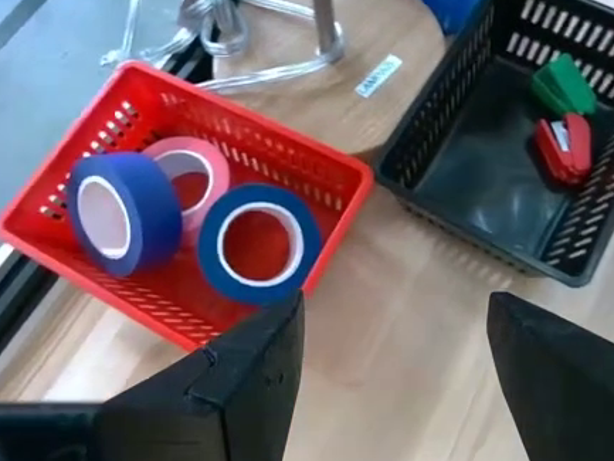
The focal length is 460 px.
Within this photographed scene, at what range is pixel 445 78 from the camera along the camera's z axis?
244 millimetres

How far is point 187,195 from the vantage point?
28.8 cm

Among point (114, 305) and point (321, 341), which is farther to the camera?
point (321, 341)

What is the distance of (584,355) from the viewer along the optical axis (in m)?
0.068

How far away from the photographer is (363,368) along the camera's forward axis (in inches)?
9.54

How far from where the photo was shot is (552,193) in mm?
257

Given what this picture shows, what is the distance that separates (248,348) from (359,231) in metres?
0.198

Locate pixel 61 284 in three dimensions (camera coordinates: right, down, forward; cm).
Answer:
(-14.3, 3.2, 28.3)

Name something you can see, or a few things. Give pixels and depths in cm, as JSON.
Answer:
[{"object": "red basket", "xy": [63, 173], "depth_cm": 25.3}, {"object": "pink roll", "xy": [182, 168], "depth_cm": 28.2}]

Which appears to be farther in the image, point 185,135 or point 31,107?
point 31,107

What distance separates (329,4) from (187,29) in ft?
0.338

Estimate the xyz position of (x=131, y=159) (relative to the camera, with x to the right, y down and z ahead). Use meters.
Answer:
(-0.087, -0.035, 0.240)

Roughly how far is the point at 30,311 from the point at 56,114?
1305 mm

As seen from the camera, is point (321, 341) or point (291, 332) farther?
point (321, 341)

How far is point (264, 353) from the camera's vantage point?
7.6 cm

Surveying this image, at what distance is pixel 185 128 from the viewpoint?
0.935ft

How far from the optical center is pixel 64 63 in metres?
1.456
